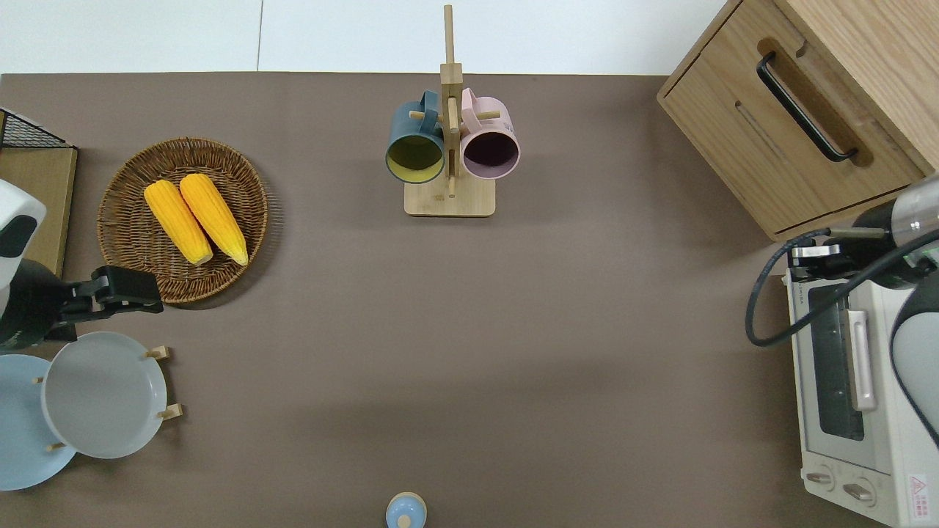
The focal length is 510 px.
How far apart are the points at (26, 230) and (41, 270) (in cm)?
6.6
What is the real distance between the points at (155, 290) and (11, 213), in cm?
14.7
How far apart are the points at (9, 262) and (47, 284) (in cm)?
5.2
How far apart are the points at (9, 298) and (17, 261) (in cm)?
3.3
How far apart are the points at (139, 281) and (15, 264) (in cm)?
10.8
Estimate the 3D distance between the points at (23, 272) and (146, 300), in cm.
9.8
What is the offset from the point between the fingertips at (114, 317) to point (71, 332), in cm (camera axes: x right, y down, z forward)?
-3.8, 1.5, -0.7
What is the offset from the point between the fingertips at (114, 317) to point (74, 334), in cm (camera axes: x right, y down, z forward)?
-3.8, 1.7, -0.4
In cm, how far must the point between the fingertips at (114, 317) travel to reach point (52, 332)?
5.1
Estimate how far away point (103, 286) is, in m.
0.424
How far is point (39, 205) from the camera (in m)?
0.354
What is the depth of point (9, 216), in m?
0.339
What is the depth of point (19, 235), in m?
0.347
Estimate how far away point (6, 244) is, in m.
0.342
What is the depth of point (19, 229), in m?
0.345
